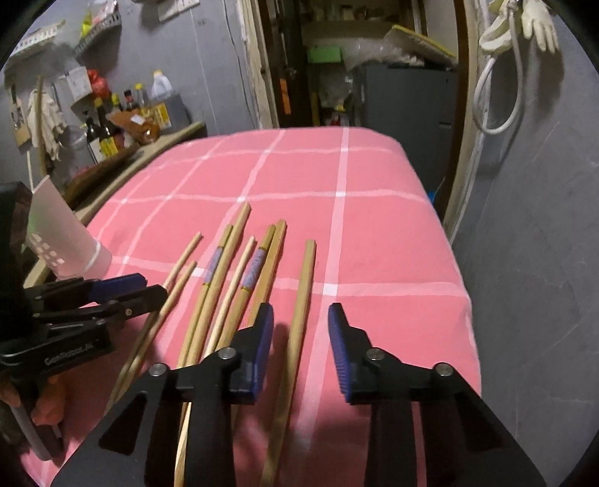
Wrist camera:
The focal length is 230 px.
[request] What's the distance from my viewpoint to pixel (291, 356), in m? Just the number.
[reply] 0.121
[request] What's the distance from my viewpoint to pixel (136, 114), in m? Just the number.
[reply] 0.613
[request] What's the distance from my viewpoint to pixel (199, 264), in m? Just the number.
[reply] 0.186
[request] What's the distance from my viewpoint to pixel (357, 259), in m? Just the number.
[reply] 0.168
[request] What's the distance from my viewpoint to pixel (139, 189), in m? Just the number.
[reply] 0.304
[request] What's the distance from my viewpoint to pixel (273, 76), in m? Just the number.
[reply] 0.643
